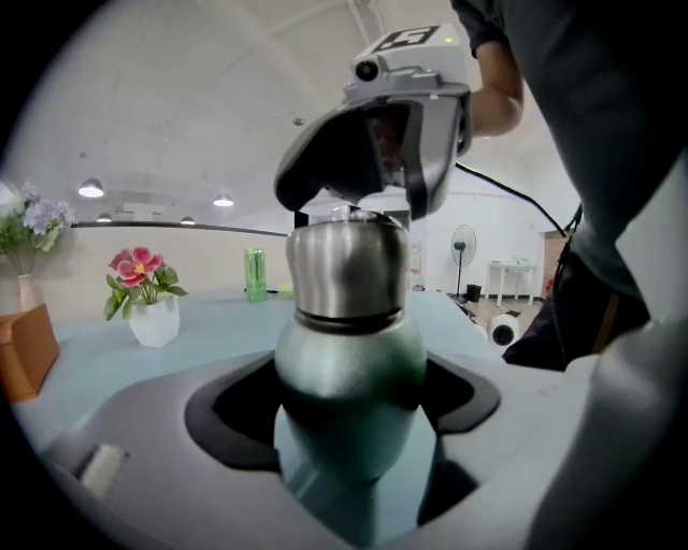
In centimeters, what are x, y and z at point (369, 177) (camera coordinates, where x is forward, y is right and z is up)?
(13.2, 2.1, 8.6)

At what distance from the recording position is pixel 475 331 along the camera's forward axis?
224mm

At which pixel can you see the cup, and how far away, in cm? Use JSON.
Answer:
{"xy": [348, 366], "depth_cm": 7.0}

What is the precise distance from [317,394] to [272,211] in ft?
16.678

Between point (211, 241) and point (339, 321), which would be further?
point (211, 241)

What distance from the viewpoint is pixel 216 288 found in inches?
22.33

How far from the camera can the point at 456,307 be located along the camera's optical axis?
0.346 m

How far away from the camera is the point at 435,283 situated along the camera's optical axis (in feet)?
10.055

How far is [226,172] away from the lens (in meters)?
3.129

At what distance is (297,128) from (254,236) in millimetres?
3146

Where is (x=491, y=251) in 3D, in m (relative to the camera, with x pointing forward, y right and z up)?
(2.506, 2.820, 0.426)

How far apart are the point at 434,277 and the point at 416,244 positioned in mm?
781

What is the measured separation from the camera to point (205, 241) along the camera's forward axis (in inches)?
20.21

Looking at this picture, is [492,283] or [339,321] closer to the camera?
[339,321]

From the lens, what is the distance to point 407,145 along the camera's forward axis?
5.2cm

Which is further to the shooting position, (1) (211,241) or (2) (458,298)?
(2) (458,298)

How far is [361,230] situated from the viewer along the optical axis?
0.210 feet

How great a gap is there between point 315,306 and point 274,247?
91.0cm
